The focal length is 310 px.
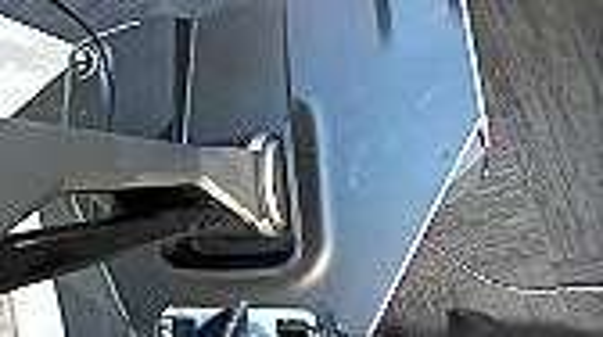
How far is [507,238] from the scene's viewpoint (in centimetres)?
61.0

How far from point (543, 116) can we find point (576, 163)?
0.104 metres

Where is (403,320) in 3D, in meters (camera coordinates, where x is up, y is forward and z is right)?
(-0.314, 0.655, 0.232)

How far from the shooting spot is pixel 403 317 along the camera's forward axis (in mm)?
651

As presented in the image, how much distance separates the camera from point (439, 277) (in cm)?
63.6

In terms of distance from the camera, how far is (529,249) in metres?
0.599

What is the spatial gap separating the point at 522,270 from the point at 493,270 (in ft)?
0.162

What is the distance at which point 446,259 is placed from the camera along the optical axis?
635 mm

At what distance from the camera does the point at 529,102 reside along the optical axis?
61.6 centimetres

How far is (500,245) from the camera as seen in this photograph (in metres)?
0.613

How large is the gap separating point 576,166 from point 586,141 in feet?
0.166

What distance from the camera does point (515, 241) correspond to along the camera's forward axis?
1.990 feet

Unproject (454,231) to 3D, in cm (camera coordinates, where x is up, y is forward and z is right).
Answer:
(-12.2, 63.6, 32.7)

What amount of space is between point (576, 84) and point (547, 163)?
0.161 metres

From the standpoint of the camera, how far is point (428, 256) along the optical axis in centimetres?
64.4

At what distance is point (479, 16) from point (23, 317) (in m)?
1.266

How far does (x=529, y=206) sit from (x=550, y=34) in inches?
13.43

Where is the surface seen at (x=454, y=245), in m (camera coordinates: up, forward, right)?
(-0.151, 0.634, 0.326)
